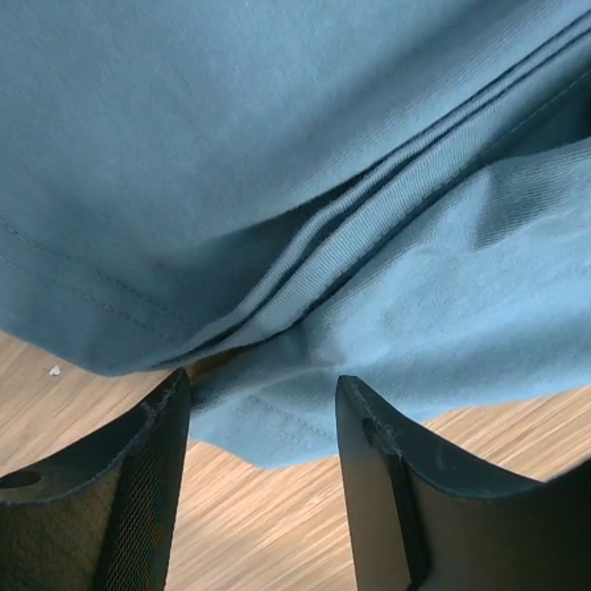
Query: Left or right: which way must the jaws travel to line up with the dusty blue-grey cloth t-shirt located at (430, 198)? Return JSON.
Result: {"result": "right"}
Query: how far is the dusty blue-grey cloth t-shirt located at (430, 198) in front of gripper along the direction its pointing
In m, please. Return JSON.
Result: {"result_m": 0.018}
